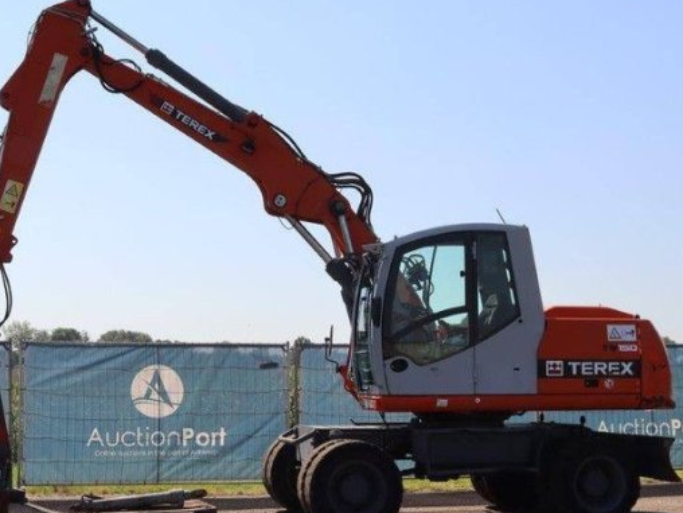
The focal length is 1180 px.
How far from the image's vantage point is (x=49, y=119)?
1267 centimetres

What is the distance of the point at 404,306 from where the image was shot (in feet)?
42.3

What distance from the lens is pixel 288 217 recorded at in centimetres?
1374

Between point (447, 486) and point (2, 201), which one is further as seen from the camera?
point (447, 486)

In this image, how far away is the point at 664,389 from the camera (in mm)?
13734

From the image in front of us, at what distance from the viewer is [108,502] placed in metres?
13.3

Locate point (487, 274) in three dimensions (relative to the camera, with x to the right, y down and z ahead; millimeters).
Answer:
(1597, 193, 13012)

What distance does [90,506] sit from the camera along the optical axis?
1334 centimetres

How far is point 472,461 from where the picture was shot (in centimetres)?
1315

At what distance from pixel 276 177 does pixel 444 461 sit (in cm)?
376

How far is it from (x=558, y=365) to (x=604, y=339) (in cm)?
68

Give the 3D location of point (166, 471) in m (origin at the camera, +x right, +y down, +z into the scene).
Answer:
(-2.50, 3.07, 16.61)

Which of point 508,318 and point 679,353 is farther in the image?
point 679,353

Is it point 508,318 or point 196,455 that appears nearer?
point 508,318

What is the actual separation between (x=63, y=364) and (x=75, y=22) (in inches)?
218

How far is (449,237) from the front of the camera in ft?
42.6

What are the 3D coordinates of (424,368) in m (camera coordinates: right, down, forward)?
(0.90, 1.22, 12.87)

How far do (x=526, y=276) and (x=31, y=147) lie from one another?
558 cm

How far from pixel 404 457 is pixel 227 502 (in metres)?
3.33

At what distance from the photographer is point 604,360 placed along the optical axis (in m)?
13.4

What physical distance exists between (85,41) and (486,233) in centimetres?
491
